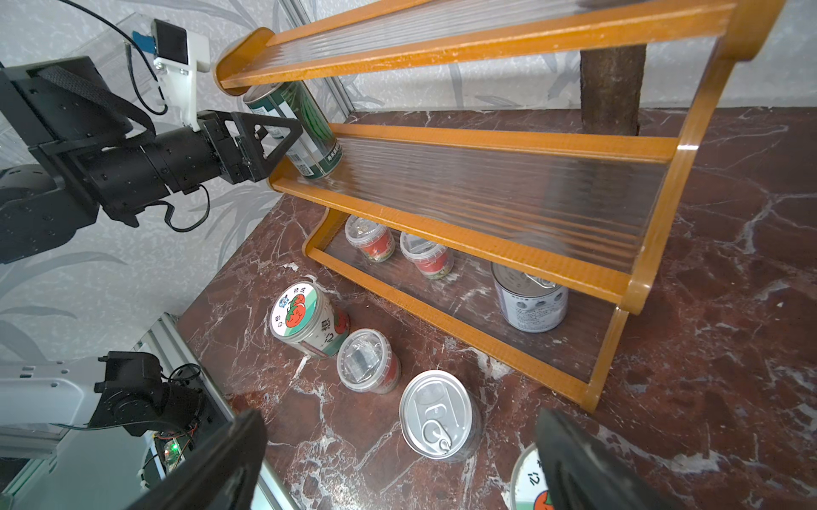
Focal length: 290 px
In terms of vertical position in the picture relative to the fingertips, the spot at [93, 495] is further down.
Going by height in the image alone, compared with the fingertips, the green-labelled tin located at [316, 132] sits higher.
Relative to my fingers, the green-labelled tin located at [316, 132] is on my left.
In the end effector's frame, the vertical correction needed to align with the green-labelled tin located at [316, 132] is 5.6 centimeters up.
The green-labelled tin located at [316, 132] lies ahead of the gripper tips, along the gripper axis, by 35.6 centimeters.
